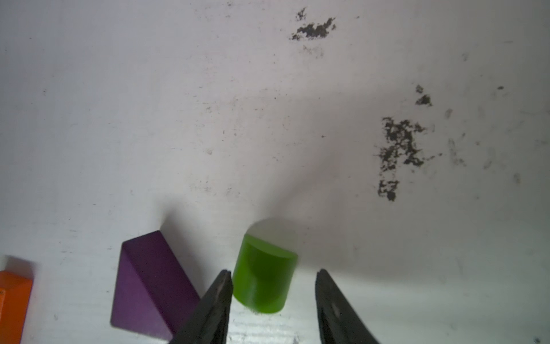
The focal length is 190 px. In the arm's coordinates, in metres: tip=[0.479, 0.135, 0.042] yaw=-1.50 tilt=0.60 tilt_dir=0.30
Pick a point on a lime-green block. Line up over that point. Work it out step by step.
Lime-green block: at (263, 286)
Where the gripper would land: (277, 271)
Offset right in the picture: about -0.009 m
Offset up in the picture: about -0.007 m
Picture right, in the arm's axes = (cos(yaw), sin(yaw)) = (cos(-1.50), sin(-1.50)) = (0.071, -0.997)
Picture up, in the arm's axes = (-sin(yaw), cos(yaw)) = (0.997, 0.071)
Move = offset right * picture right + offset up * picture up = -0.009 * (0.071, -0.997) + (-0.007) * (0.997, 0.071) = (-0.008, 0.008) m
New position = tip + move = (0.479, 0.135) + (-0.008, 0.008) = (0.471, 0.143) m
Distance to move = sqrt((-0.008)^2 + 0.008^2) = 0.011 m
Already lined up (within 0.02 m)? 0.011 < 0.02, so yes
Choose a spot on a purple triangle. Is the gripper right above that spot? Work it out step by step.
Purple triangle: at (148, 277)
Where the gripper would land: (277, 271)
Offset right in the picture: about -0.070 m
Offset up in the picture: about -0.003 m
Picture right, in the arm's axes = (cos(yaw), sin(yaw)) = (cos(-1.50), sin(-1.50)) = (0.071, -0.997)
Picture up, in the arm's axes = (-sin(yaw), cos(yaw)) = (0.997, 0.071)
Move = offset right * picture right + offset up * picture up = -0.070 * (0.071, -0.997) + (-0.003) * (0.997, 0.071) = (-0.008, 0.070) m
New position = tip + move = (0.479, 0.135) + (-0.008, 0.070) = (0.471, 0.205) m
Distance to move = sqrt((-0.008)^2 + 0.070^2) = 0.070 m
Lined up (within 0.02 m)? 0.070 >= 0.02, so no
